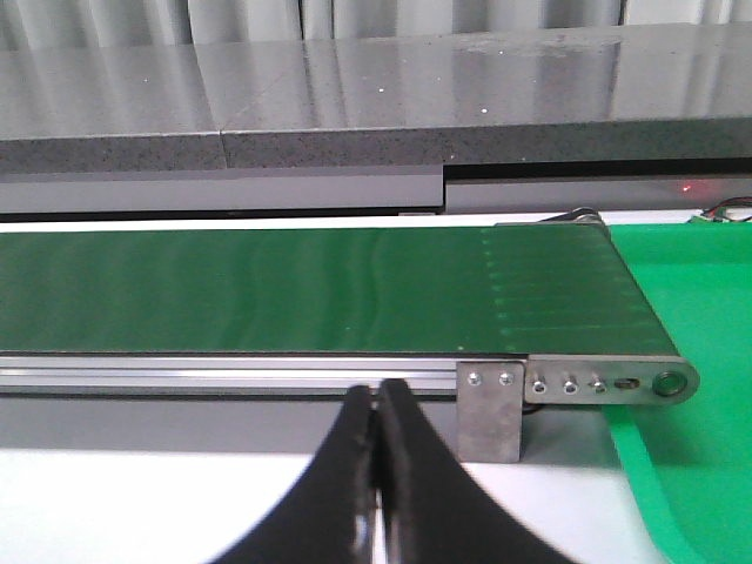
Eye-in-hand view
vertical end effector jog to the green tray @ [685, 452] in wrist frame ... Down 132 mm
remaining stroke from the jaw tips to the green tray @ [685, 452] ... 163 mm
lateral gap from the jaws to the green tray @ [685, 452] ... Right 164 mm
